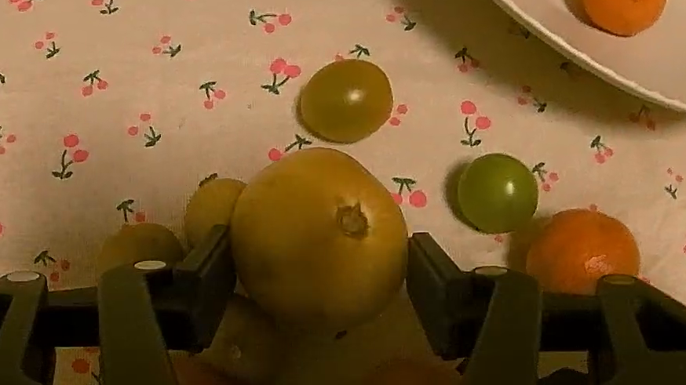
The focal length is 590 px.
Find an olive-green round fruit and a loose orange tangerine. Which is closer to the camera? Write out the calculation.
Olive-green round fruit: at (345, 99), depth: about 19.6 cm
Loose orange tangerine: at (582, 249), depth: about 15.9 cm
Compare the depths: 15.9 < 19.6
Answer: loose orange tangerine
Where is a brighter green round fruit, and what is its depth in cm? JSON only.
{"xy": [497, 192], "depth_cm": 18.0}
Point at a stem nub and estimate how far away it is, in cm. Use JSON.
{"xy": [352, 221], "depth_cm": 13.7}
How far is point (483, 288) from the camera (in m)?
0.108
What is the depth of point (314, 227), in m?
0.135
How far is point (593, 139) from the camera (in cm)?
21.6
